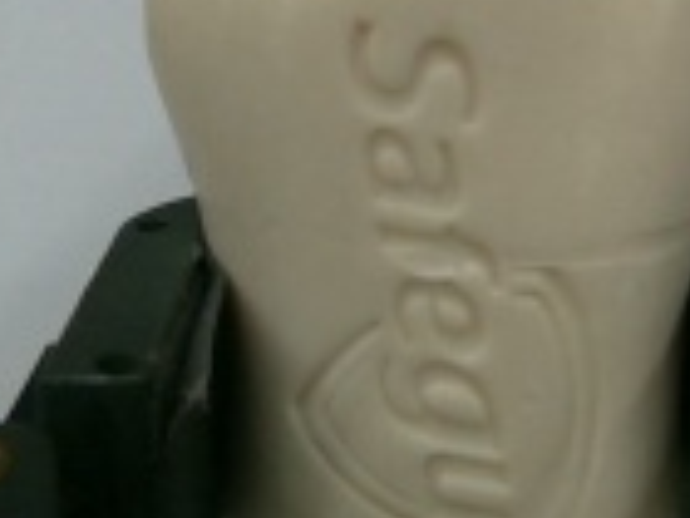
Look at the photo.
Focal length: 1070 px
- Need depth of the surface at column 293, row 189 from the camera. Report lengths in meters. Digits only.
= 0.081
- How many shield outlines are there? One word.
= One
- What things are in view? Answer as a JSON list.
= ["beige soap bar", "black gripper jaws"]
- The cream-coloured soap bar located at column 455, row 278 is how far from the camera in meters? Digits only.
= 0.080
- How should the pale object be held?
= Firmly but gently, by its sides
